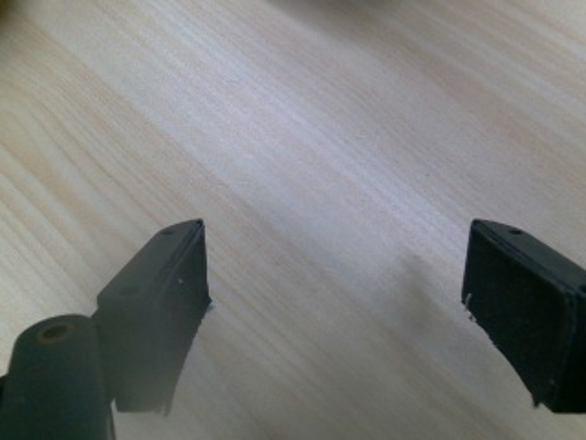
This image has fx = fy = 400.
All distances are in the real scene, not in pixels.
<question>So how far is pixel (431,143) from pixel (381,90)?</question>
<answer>25 mm</answer>
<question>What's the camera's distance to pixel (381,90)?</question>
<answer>138 mm</answer>
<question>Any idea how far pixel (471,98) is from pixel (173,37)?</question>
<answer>108 mm</answer>
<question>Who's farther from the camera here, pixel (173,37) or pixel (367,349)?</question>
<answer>Pixel (173,37)</answer>
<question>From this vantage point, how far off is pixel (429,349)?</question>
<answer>121 mm</answer>
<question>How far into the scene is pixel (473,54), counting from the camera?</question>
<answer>140 mm</answer>
